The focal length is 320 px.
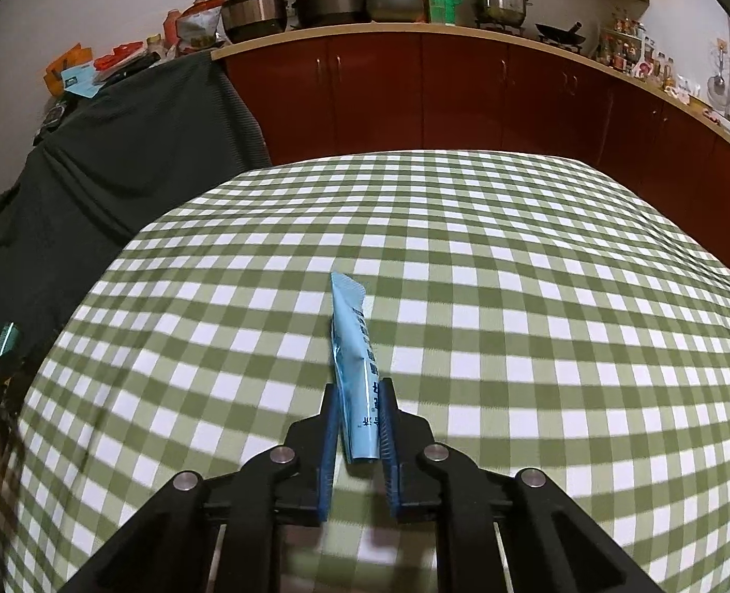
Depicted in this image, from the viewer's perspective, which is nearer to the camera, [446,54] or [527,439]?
[527,439]

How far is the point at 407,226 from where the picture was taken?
0.764 feet

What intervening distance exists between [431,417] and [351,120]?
46.19 inches

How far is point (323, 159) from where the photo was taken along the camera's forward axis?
37.9cm

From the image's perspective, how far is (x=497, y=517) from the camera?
60 millimetres

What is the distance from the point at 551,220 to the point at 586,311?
130mm

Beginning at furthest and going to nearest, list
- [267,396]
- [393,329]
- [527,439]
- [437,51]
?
[437,51]
[393,329]
[267,396]
[527,439]

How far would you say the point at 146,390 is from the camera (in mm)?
144

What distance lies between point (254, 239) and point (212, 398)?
130 millimetres

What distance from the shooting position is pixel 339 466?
12.1cm

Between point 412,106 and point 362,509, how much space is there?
1.26 m

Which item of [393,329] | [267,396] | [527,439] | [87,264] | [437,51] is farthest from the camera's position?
[87,264]

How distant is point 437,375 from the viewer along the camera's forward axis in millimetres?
149

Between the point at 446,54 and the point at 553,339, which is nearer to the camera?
the point at 553,339

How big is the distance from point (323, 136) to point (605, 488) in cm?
124.4

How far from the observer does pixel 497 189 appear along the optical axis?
0.996ft

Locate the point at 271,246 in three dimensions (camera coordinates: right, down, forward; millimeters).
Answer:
(-68, -37, 222)

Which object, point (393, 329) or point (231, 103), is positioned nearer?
point (393, 329)

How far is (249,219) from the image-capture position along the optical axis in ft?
0.86

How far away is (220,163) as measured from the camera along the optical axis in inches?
40.92

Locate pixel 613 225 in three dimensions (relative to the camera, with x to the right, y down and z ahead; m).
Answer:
(0.268, -0.081, 0.260)

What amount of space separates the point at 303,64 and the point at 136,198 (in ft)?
2.71

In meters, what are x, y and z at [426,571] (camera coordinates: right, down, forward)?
(0.025, 0.106, 0.088)
